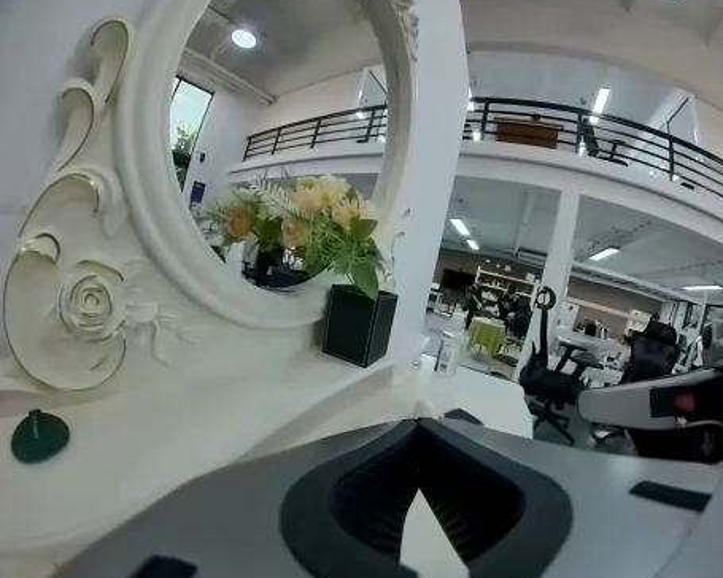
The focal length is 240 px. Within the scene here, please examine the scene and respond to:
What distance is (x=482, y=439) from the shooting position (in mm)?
73

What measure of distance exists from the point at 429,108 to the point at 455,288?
16.065 feet

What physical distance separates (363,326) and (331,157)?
151.25 inches

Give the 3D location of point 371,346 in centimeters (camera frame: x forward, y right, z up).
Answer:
(37.3, 1.4, -9.2)

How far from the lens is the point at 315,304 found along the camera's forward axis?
38.9 cm

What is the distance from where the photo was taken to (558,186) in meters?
2.107

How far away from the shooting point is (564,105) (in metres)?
2.050

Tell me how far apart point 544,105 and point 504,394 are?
12.608 feet

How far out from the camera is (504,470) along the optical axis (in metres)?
0.052

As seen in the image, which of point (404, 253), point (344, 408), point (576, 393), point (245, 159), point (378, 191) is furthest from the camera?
point (245, 159)

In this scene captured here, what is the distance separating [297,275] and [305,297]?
0.096 metres

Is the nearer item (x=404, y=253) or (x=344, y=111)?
(x=404, y=253)

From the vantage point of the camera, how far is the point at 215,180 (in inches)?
174.82

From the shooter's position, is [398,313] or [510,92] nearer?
[398,313]

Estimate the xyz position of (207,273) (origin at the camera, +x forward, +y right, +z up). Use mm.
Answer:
(243, -163, 17)

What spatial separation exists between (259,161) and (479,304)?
5325 mm

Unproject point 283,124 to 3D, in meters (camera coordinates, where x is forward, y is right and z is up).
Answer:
(4.400, -1.661, 3.280)

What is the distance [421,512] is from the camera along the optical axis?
0.200m

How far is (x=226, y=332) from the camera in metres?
0.286

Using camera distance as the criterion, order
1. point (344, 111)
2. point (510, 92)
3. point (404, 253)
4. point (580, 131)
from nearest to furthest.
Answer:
point (404, 253) → point (580, 131) → point (510, 92) → point (344, 111)

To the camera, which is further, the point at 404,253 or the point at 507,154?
the point at 507,154

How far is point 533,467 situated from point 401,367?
0.470m

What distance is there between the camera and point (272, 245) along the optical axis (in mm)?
425
